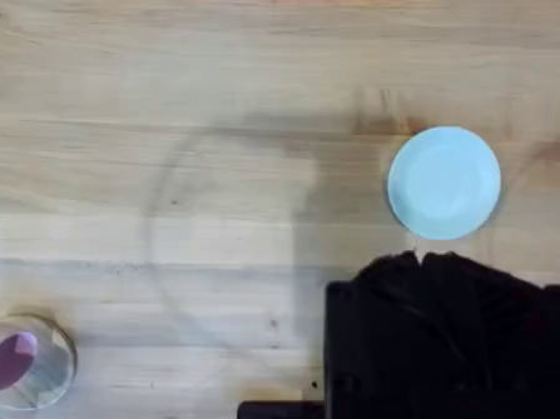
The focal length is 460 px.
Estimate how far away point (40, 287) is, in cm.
46.3
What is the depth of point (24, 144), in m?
0.443
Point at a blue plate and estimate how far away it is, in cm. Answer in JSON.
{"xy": [444, 183], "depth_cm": 46.3}
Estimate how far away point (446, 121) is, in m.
0.459
